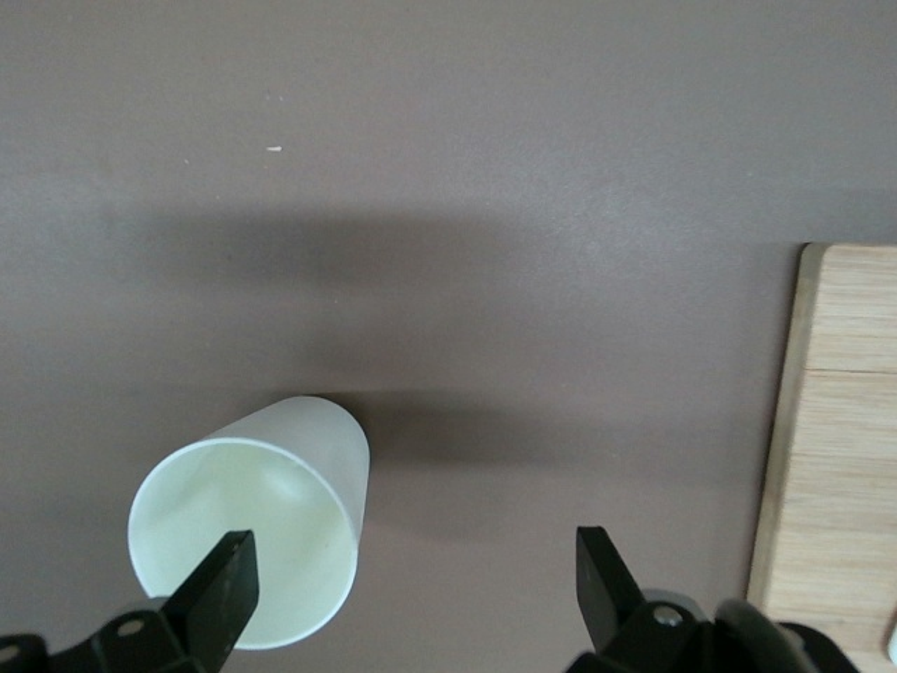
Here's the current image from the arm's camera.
**Question:** To measure how far the white cup is from the gripper, holding the tape's zero end at the white cup, which way would the tape run as seen from the camera, left or right?
**Answer:** right

**Question:** Which side of the white cup would you tap to send it away from the middle of the picture, right or left?
**Answer:** right

